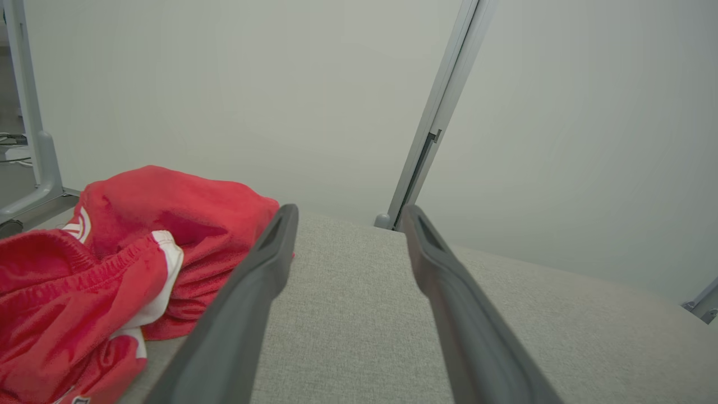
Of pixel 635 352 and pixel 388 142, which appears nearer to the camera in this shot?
pixel 635 352

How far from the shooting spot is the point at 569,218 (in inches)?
30.04

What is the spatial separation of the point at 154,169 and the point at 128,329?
13.9 centimetres

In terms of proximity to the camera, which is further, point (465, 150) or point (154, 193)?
point (465, 150)

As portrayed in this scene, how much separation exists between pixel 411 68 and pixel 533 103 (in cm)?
30.0

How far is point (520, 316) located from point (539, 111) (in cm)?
51.7

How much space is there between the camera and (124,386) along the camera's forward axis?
171 mm

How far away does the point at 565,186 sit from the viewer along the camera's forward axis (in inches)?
28.42

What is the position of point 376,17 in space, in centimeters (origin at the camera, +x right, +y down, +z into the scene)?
(3.7, -37.8, 57.3)

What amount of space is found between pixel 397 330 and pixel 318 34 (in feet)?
1.941

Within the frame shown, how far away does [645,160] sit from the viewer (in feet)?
2.222

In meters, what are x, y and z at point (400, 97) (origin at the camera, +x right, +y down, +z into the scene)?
(0.096, -0.231, 0.641)

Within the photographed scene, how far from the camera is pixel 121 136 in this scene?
0.705m

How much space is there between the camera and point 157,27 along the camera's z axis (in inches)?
23.27

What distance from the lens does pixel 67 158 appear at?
0.739 m

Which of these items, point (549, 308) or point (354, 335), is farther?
point (549, 308)

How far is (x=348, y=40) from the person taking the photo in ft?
1.949
